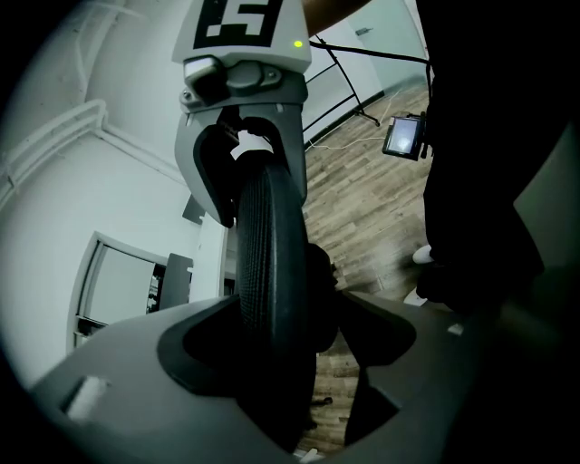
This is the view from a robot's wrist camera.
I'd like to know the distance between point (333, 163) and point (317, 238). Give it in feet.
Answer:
Somewhere around 3.1 feet.
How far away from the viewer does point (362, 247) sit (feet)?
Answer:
Approximately 3.3 feet.
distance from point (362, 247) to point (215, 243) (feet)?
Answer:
Estimated: 3.8 feet.
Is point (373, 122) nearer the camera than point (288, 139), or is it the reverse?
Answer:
Point (288, 139) is nearer the lens.
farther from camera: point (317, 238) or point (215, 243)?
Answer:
Point (317, 238) lies farther out.
